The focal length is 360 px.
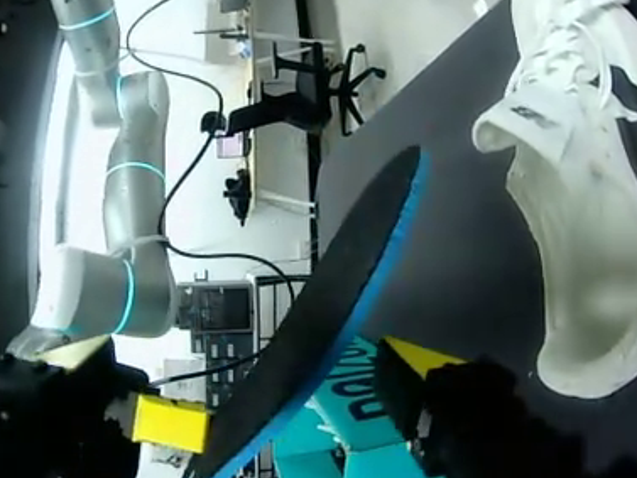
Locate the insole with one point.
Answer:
(318,330)

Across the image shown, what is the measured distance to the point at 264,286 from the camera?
9.734 feet

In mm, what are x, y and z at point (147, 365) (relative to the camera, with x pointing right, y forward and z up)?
(-1439, 2725, -1145)

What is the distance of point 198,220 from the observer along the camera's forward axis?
2937mm

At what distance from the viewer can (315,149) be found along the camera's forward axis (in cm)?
331.8

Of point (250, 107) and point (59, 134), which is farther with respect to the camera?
point (59, 134)

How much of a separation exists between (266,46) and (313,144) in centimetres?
102.2

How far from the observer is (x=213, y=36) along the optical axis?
2.92 metres

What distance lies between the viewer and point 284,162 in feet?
10.67

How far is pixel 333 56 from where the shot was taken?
2.77 metres

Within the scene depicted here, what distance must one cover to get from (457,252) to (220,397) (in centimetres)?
276.0

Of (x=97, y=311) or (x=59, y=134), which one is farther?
(x=59, y=134)

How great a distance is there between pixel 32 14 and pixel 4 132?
4.649 feet

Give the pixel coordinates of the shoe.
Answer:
(588, 210)

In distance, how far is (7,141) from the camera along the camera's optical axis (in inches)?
88.96

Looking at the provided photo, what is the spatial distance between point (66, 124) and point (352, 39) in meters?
2.65

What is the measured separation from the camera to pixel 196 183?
293.2cm

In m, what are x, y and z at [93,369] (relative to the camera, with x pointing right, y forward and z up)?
(-0.059, 0.078, -0.037)

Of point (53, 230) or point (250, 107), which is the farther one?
point (53, 230)
